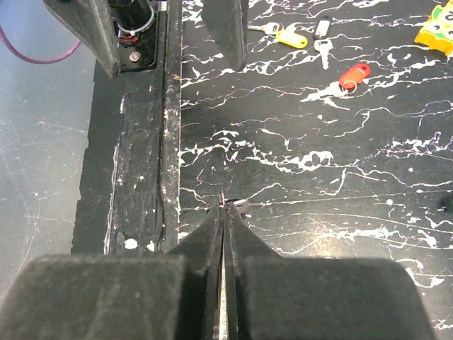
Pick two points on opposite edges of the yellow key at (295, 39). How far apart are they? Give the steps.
Real size ≈ 4.9 cm
Edge pixels: (277, 33), (307, 44)
Size in the image = √((307 - 277)² + (44 - 33)²) = 32 px
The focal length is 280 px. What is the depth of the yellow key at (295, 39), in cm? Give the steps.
Depth = focal length · real size / size in the image = 280 · 4.9 / 32 = 42.9 cm
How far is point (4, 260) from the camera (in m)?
0.386
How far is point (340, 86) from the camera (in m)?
0.380
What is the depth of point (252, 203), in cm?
34.9
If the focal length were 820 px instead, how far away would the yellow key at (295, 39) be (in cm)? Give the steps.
Depth = focal length · real size / size in the image = 820 · 4.9 / 32 = 125.6 cm
